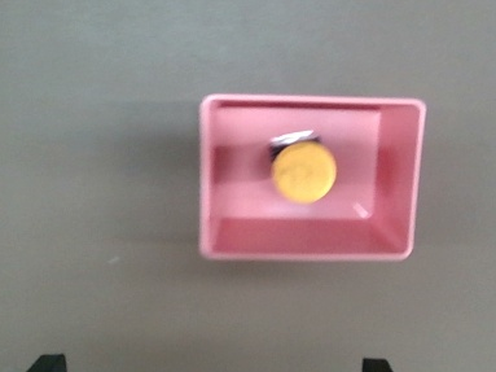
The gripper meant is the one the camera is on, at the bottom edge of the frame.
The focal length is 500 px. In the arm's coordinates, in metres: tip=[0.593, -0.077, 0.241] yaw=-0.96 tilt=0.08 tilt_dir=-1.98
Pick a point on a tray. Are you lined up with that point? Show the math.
Tray: pixel (224, 240)
Where the gripper would land: (222, 208)
Gap right in the image ≈ 0.002 m
Gap up in the image ≈ -0.015 m
Image right, in the arm's axes = (cos(yaw), sin(yaw)) = (cos(-0.96), sin(-0.96)) = (0.574, -0.819)
Image up, in the arm's axes = (-sin(yaw), cos(yaw)) = (0.819, 0.574)
Move = gap right × image right + gap up × image up = 0.002 × (0.574, -0.819) + (-0.015) × (0.819, 0.574) = (-0.011, -0.010) m
Target = tip + move = (0.593, -0.077) + (-0.011, -0.010) = (0.582, -0.087) m
Distance to move = √((-0.011)² + (-0.010)²) = 0.015 m
Lined up (within 0.02 m)? 0.015 < 0.02, so yes
